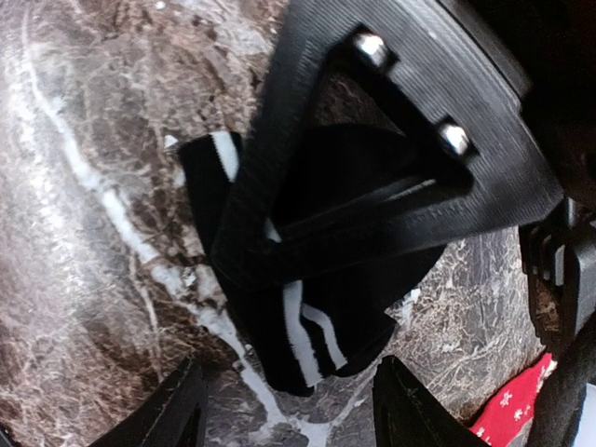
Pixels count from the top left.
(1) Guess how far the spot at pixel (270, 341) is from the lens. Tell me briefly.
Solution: Close to 84 mm.
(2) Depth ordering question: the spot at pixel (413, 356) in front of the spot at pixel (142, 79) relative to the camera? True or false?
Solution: false
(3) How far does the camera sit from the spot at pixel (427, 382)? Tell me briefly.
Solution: Around 143 mm.
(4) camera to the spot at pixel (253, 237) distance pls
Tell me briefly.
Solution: It's 75 mm away.
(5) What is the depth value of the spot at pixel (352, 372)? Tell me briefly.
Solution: Roughly 109 mm.
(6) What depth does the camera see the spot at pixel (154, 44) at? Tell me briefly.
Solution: About 83 mm from the camera.
